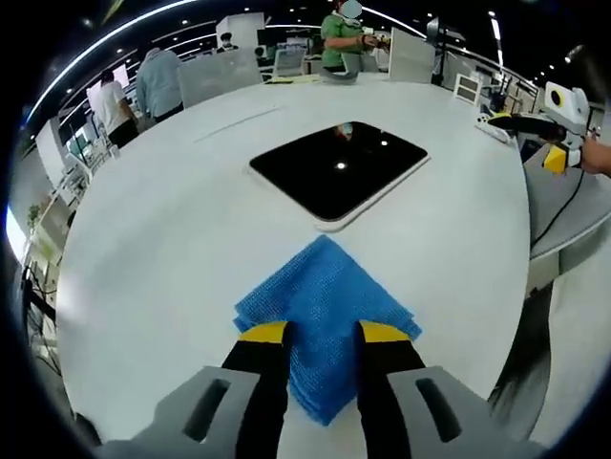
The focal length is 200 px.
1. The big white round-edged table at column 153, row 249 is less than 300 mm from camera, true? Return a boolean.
true
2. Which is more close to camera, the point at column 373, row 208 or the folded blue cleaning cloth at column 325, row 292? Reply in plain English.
Comparing the point at column 373, row 208 and the folded blue cleaning cloth at column 325, row 292, the smaller distance from the camera belongs to the folded blue cleaning cloth at column 325, row 292.
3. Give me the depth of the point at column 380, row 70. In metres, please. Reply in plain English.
Seen from the camera, the point at column 380, row 70 lies at a depth of 1.357 m.
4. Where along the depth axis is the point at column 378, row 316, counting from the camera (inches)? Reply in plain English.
Measured from the camera, the point at column 378, row 316 is 4.9 in away.
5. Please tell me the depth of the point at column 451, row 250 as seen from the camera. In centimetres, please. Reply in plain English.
From the viewpoint of this photo, the point at column 451, row 250 is 16.5 cm away.
